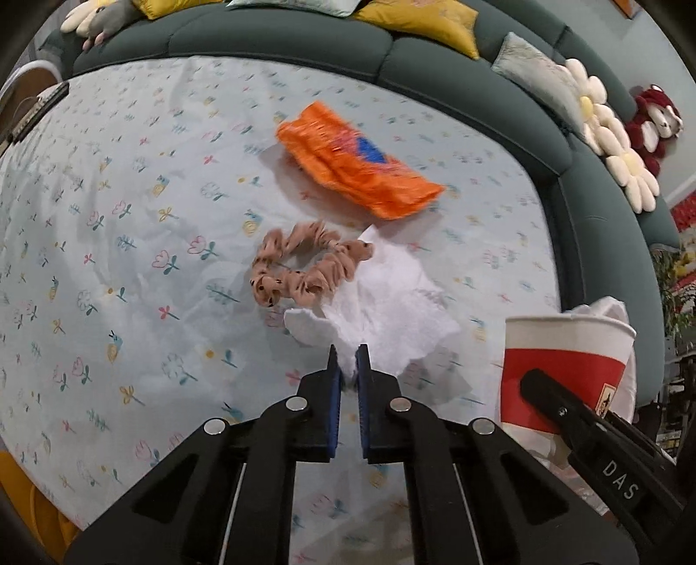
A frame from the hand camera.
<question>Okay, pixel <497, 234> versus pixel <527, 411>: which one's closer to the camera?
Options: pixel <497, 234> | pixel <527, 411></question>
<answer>pixel <527, 411></answer>
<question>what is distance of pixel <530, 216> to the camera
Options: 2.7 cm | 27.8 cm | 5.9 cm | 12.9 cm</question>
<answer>27.8 cm</answer>
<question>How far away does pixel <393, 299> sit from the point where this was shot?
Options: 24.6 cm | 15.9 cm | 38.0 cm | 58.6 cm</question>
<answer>15.9 cm</answer>
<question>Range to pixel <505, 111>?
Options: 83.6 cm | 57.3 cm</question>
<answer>57.3 cm</answer>
